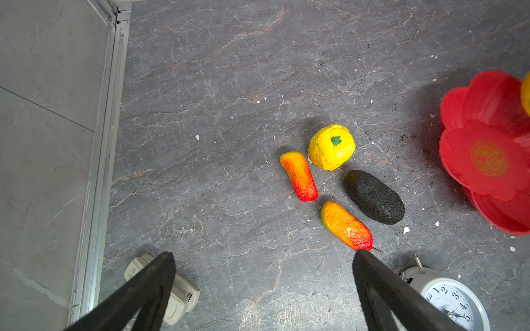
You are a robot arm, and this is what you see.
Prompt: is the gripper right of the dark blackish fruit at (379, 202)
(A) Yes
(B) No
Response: B

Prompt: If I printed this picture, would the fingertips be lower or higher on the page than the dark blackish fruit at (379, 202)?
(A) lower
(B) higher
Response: A

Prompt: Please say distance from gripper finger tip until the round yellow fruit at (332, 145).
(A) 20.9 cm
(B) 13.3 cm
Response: A

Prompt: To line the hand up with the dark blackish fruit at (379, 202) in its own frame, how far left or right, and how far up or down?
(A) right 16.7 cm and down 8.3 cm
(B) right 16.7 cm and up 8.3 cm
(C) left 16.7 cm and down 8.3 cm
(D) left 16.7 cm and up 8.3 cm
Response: A

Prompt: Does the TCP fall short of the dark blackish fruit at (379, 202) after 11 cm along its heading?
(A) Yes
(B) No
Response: A

